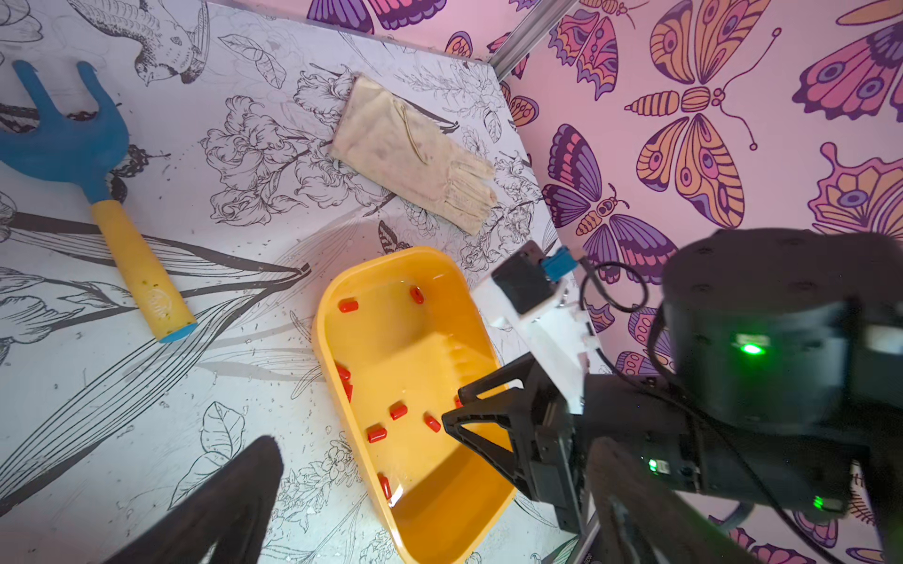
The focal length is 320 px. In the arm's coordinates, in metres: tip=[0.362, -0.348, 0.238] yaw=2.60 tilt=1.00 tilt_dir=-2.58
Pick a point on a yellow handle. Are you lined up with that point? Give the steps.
Yellow handle: pixel (141, 267)
Spot straight below the gripper: (281, 428)
Gap right in the picture: about -0.113 m
Gap up in the picture: about 0.101 m
Picture right, in the arm's axes = (cos(yaw), sin(yaw)) = (cos(2.60), sin(2.60)) = (-0.857, 0.516)
Picture up, in the arm's axes = (-sin(yaw), cos(yaw)) = (-0.516, -0.857)
Move = gap right * picture right + gap up * picture up = -0.113 * (-0.857, 0.516) + 0.101 * (-0.516, -0.857) = (0.045, -0.145) m
Goal = tip + move = (0.362, -0.348) + (0.045, -0.145) = (0.407, -0.493) m
Length of the move = sqrt(0.045^2 + (-0.145)^2) = 0.152 m
Lined up (within 0.02 m)? 0.152 >= 0.02, so no
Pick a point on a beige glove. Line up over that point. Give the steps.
Beige glove: pixel (415, 151)
Spot straight below the gripper: (281, 428)
Gap right in the picture: about 0.114 m
Gap up in the picture: about 0.323 m
Picture right, in the arm's axes = (cos(yaw), sin(yaw)) = (cos(2.60), sin(2.60)) = (-0.857, 0.516)
Picture up, in the arm's axes = (-sin(yaw), cos(yaw)) = (-0.516, -0.857)
Move = gap right * picture right + gap up * picture up = 0.114 * (-0.857, 0.516) + 0.323 * (-0.516, -0.857) = (-0.264, -0.218) m
Goal = tip + move = (0.362, -0.348) + (-0.264, -0.218) = (0.098, -0.566) m
Length of the move = sqrt((-0.264)^2 + (-0.218)^2) = 0.342 m
Lined up before moving (within 0.02 m)? 0.342 >= 0.02, so no
